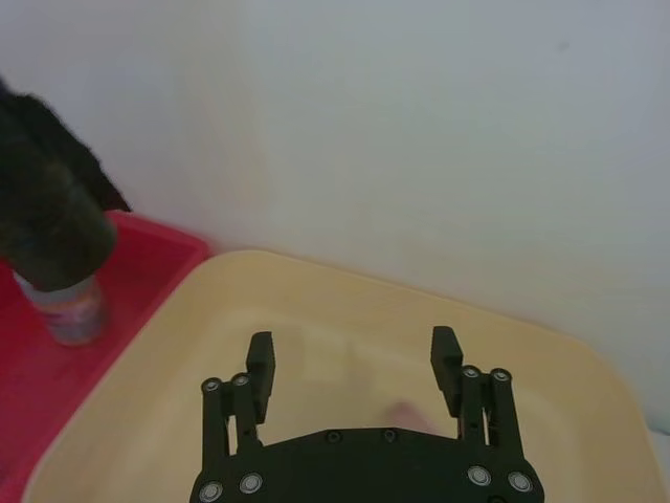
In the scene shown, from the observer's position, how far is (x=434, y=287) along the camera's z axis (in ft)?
1.134

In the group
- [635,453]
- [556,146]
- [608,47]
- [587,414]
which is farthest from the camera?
[587,414]

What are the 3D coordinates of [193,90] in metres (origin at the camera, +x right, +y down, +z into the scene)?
(-0.106, -0.118, 0.301)

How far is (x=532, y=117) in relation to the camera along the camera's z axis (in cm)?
23.6

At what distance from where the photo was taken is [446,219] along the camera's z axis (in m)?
0.301

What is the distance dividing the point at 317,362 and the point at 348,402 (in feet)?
0.151

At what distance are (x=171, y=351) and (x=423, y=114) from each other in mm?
255

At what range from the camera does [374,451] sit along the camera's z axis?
0.108 metres

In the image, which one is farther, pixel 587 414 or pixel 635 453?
pixel 587 414

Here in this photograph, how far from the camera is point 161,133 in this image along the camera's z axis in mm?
337

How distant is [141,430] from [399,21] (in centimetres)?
31.8

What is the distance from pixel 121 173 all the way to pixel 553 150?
1.168ft

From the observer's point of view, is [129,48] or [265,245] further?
[265,245]

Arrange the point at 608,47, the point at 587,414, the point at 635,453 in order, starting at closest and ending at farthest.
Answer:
the point at 608,47 < the point at 635,453 < the point at 587,414

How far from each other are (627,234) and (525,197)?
68mm

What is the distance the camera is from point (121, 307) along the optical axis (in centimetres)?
37.8

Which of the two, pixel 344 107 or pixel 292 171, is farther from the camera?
pixel 292 171

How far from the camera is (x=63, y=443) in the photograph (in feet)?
0.745

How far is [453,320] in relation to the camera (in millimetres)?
339

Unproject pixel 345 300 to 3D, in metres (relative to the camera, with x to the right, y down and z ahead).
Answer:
(0.008, 0.042, 0.362)

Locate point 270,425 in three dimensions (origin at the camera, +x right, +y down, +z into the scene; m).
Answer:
(-0.052, 0.137, 0.323)

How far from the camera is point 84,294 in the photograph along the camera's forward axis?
325 millimetres

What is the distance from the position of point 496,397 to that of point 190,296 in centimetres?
26.0
